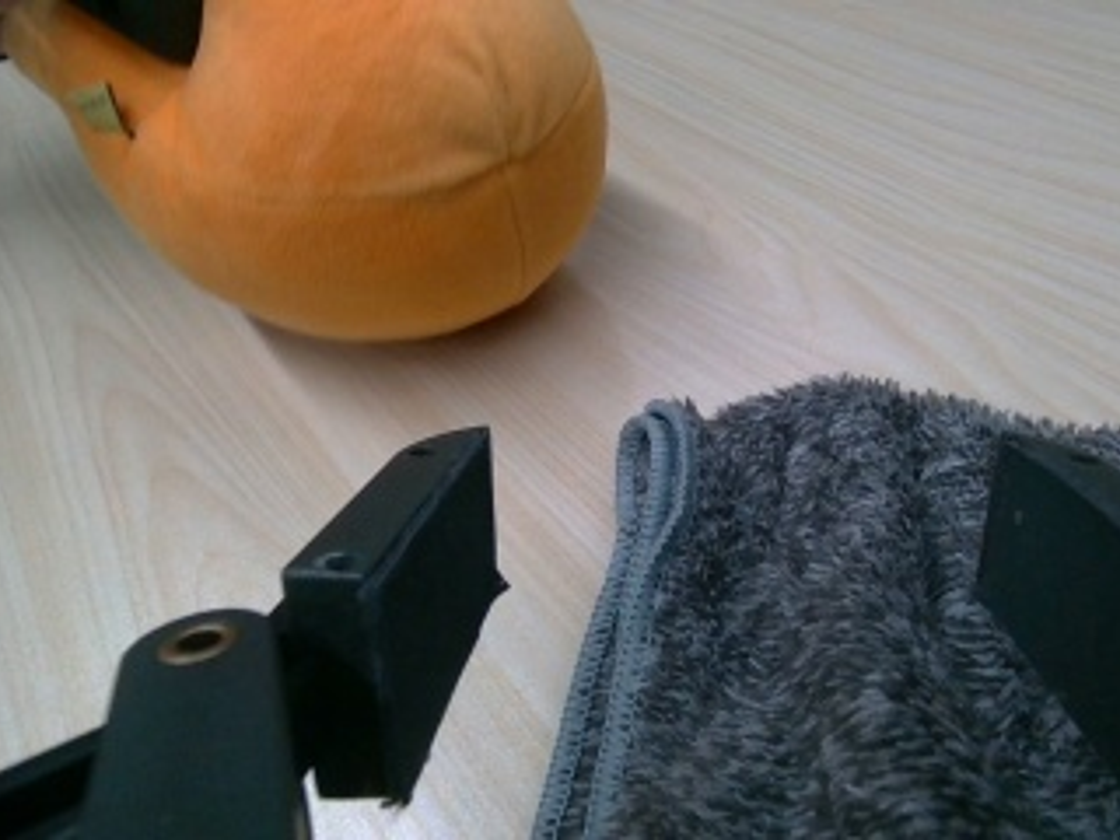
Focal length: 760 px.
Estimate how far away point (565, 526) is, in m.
0.18
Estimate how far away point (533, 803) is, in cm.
14.2
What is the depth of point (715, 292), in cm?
23.5
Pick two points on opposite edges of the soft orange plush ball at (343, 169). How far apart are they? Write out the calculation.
Physical size ~ 12.5 cm
Edge pixels: (96, 169), (600, 169)
Apparent size = 600 - 96 = 504 px
